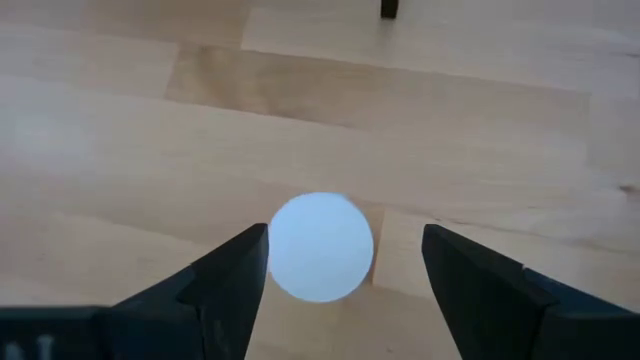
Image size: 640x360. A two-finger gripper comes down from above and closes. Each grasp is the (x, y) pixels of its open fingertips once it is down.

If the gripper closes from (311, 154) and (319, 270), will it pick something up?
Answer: No

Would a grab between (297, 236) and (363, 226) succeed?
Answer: No

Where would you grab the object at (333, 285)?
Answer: [[319, 316], [342, 183]]

